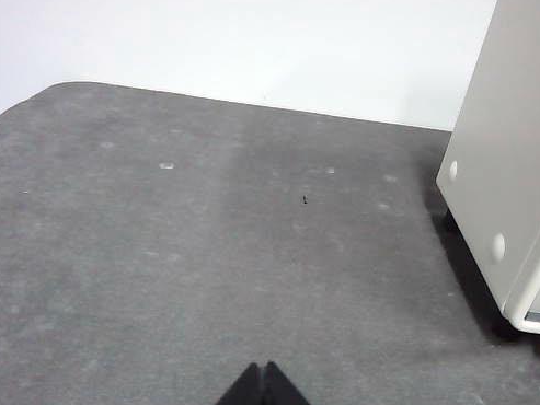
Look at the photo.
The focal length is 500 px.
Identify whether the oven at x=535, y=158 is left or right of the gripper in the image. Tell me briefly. Right, that's it.
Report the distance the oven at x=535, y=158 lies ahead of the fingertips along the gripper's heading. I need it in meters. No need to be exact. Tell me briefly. Looks like 0.19 m.
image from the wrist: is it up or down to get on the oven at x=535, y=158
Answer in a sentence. Nudge it up.
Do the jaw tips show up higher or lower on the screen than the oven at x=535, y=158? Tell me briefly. In the picture, the jaw tips appear lower than the oven at x=535, y=158.
